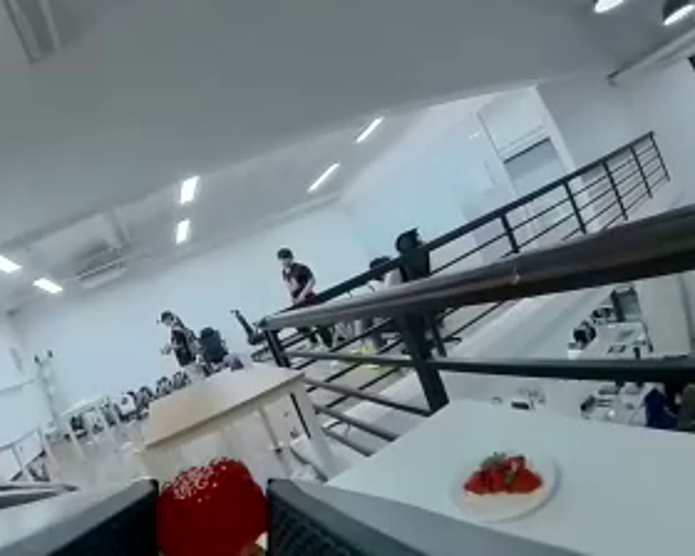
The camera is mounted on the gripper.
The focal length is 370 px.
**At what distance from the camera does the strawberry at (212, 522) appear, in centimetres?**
About 9.0 cm

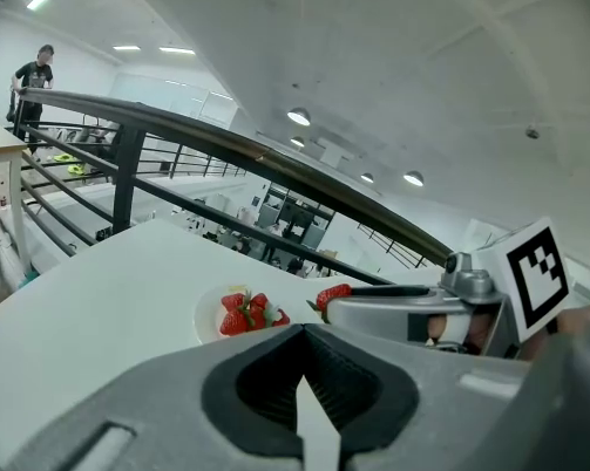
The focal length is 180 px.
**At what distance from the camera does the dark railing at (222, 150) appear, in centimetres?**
About 42.7 cm

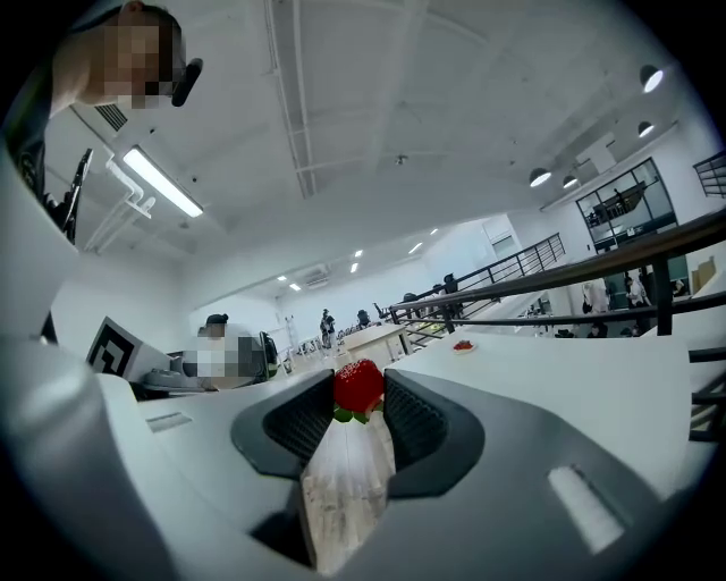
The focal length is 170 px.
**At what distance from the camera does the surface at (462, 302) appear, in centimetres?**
About 112.4 cm

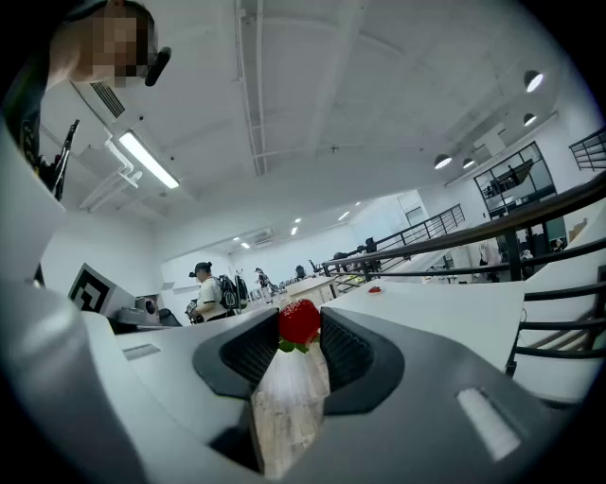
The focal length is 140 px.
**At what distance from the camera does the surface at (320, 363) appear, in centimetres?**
About 131.4 cm

